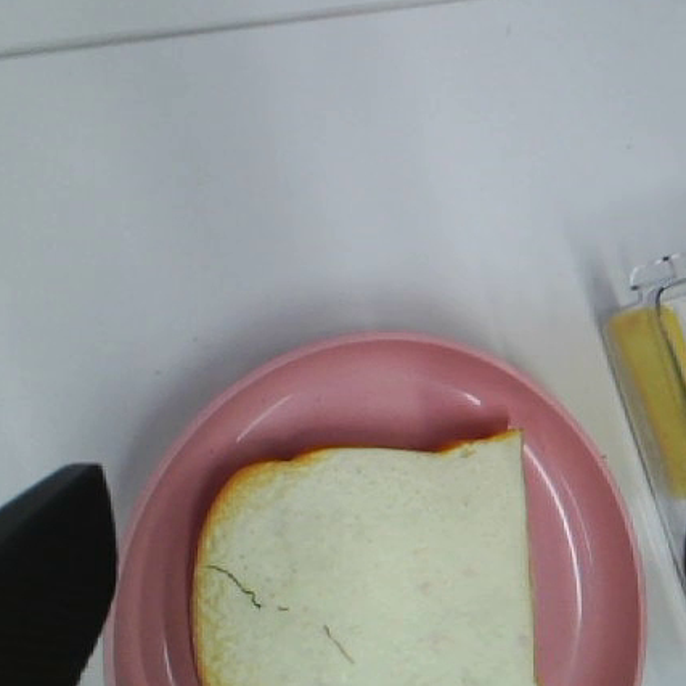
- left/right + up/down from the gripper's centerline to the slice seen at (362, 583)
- Left: 12 mm, down: 131 mm.
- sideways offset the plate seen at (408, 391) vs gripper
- Right: 6 mm.
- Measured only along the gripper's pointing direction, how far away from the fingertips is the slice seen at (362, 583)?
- 141 mm.
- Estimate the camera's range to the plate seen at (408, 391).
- 335 mm.
